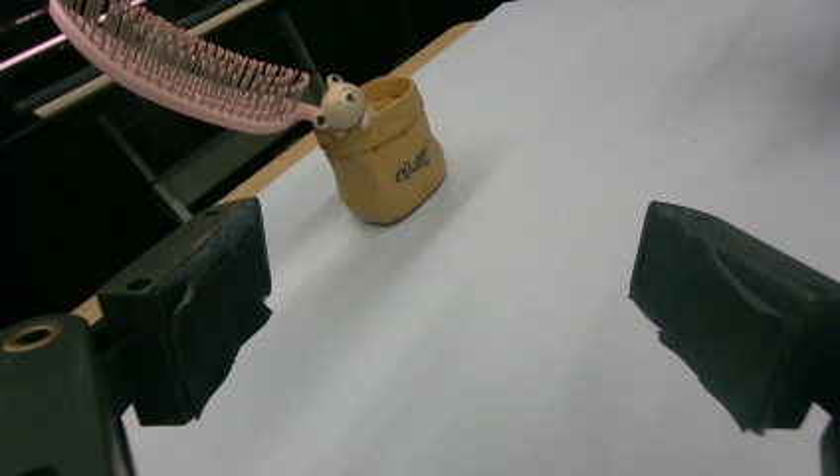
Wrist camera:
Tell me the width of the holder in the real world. Around 74 millimetres
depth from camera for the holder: Around 282 millimetres
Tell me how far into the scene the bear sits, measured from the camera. Around 252 millimetres
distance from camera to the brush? Around 217 millimetres
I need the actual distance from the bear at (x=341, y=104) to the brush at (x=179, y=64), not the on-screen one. Around 85 millimetres
